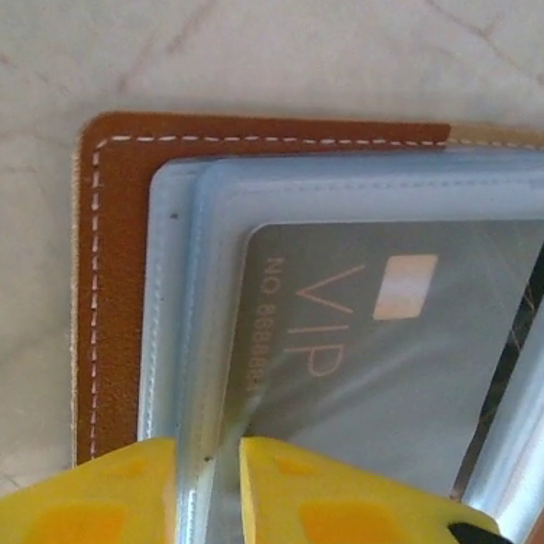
Which of the two gets the larger horizontal pixel coordinate, the dark credit card @ x=512, y=350 or the grey credit card marked VIP @ x=401, y=368?
the dark credit card
If I poke the left side of the dark credit card @ x=512, y=350, as seen in the image, does it move closer to the grey credit card marked VIP @ x=401, y=368?
no
